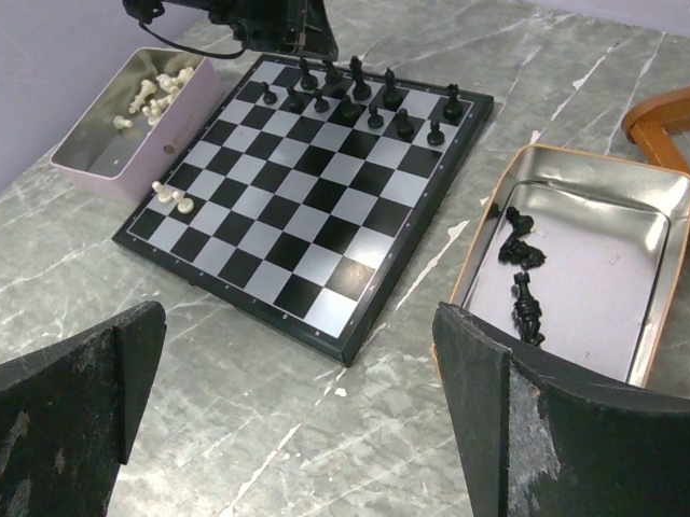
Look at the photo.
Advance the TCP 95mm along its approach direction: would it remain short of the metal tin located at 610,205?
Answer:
Yes.
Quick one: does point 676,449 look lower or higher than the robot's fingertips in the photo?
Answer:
Lower.
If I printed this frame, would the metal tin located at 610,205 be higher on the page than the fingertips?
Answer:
Yes.
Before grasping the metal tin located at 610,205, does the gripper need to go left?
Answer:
No.
